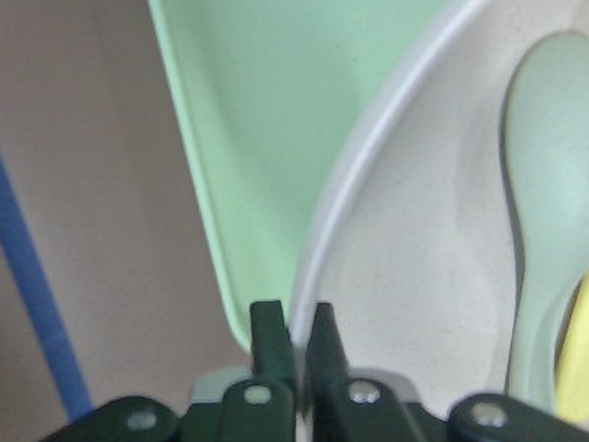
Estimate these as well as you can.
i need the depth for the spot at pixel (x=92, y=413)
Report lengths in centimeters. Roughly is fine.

11 cm

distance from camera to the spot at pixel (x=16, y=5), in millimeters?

197 mm

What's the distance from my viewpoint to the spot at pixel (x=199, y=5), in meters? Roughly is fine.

0.22 m

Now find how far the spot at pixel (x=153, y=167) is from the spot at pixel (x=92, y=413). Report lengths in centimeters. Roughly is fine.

14 cm

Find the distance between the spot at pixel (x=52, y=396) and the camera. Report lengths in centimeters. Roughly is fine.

24 cm

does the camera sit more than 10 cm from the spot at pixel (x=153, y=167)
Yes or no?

Yes

